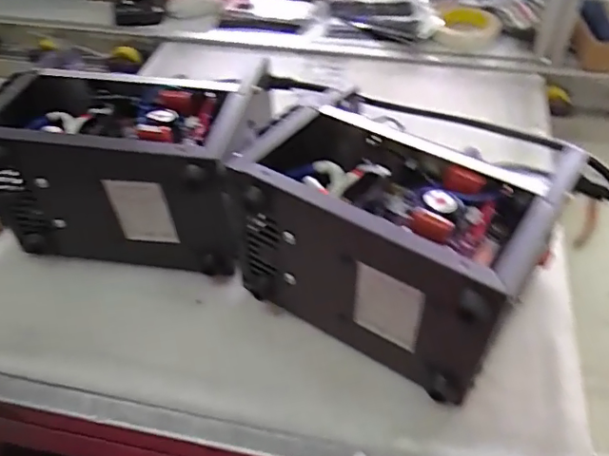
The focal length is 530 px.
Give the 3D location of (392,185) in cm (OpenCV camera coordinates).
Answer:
(7.4, -3.6, 44.9)

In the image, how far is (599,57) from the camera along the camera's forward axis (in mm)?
764

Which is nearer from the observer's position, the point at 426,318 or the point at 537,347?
the point at 426,318

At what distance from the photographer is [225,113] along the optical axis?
0.484 meters

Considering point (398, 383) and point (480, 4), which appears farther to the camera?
point (480, 4)

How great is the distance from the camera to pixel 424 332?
399mm

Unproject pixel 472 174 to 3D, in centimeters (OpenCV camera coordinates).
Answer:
(13.3, -4.3, 42.1)

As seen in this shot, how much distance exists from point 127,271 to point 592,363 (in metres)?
0.486

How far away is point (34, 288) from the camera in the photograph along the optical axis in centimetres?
54.2

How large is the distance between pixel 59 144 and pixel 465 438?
41.2 centimetres

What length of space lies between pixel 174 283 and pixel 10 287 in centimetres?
16.4

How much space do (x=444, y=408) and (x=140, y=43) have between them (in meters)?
0.746

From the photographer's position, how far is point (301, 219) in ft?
1.354

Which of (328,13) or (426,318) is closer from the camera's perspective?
(426,318)

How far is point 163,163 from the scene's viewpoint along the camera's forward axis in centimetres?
44.8

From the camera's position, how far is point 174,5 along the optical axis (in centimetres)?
91.7

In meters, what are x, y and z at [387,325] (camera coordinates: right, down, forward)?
(0.066, 0.078, 0.423)

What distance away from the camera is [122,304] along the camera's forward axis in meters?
0.523

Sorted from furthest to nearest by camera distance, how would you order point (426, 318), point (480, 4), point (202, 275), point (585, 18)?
point (480, 4)
point (585, 18)
point (202, 275)
point (426, 318)

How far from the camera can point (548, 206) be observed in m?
0.384

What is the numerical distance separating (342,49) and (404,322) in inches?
22.06

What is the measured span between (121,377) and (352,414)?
20.0 centimetres

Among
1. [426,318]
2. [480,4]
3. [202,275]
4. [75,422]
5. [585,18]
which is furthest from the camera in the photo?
[480,4]
